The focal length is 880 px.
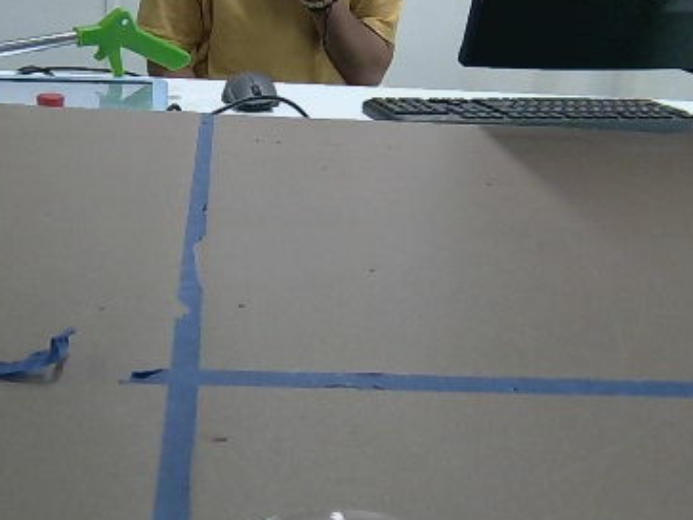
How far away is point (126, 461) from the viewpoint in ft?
0.823

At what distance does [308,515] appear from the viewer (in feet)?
0.782

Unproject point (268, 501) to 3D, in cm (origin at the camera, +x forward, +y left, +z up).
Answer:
(24.2, 2.2, -6.6)

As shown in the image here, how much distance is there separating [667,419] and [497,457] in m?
0.069

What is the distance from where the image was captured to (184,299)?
35.7 cm

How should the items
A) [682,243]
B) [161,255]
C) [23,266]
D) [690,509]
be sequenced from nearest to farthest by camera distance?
[690,509] < [23,266] < [161,255] < [682,243]

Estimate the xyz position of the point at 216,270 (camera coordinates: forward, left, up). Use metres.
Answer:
(0.387, 0.058, -0.005)

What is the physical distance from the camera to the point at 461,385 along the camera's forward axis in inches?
12.38

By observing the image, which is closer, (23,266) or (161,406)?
(161,406)

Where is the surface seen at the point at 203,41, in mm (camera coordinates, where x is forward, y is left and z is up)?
(1704, 279, 427)

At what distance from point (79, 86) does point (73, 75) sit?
8.3 cm

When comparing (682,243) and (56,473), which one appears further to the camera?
(682,243)

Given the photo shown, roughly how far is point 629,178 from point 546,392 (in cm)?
31.3

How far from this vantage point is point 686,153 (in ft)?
2.176

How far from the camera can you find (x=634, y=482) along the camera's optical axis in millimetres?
270

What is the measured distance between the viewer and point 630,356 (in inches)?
13.75

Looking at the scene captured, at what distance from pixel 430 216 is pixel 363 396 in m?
0.199

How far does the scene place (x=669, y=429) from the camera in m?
0.302

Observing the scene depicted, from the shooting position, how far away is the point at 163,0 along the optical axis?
5.399 ft

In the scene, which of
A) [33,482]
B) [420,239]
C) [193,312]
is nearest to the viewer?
[33,482]

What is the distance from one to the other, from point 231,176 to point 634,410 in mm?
286

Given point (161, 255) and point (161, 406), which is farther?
point (161, 255)

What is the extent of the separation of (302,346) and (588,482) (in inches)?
4.38
